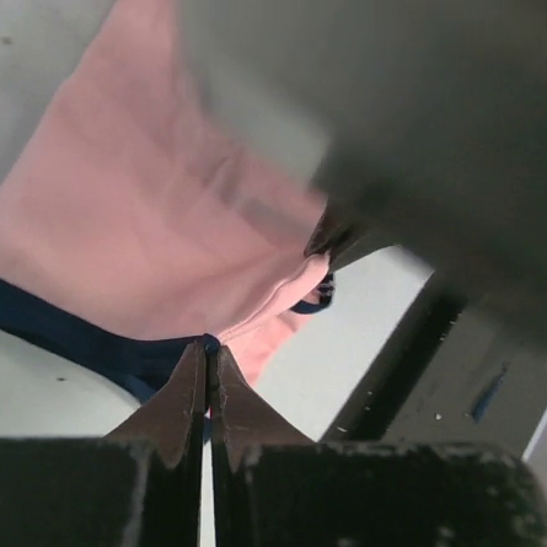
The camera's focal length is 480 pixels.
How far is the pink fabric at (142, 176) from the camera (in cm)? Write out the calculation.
Actual span ≈ 13.4 cm
Edge pixels: (44, 117), (318, 282)
Apparent span = √((318 - 44)² + (282 - 117)²) = 320 px
Distance from the camera = focal length × actual span / apparent span = 480 × 13.4 / 320 = 20.1 cm
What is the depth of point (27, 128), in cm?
20.1
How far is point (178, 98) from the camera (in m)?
0.218
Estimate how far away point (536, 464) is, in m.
0.352
